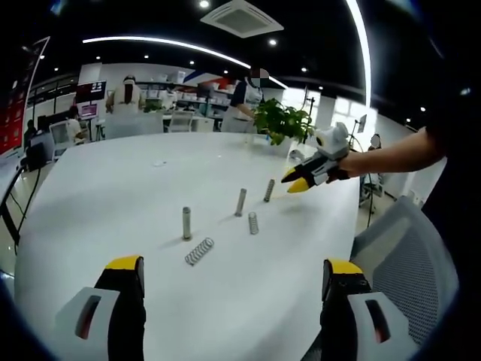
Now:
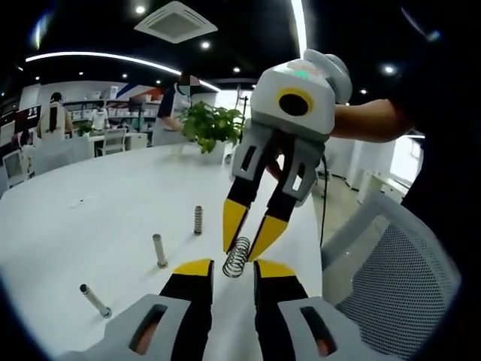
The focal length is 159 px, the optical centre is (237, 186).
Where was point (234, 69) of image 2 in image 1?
[301, 68]
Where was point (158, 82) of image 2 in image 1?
[225, 72]
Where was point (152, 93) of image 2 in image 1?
[219, 82]
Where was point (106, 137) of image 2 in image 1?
[173, 117]
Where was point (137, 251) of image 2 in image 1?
[219, 203]
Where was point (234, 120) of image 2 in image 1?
[302, 120]
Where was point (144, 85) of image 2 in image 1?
[211, 73]
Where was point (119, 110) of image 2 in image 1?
[186, 94]
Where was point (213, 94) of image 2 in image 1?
[281, 90]
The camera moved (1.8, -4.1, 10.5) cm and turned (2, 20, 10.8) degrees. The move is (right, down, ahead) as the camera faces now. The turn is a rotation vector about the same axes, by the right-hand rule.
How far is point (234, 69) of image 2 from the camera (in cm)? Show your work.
In image 1: (301, 68)
Lens distortion: too large to triangulate
Depth ≈ 375.8 cm
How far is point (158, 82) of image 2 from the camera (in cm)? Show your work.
In image 1: (225, 72)
Lens distortion: too large to triangulate
Depth ≈ 410.9 cm
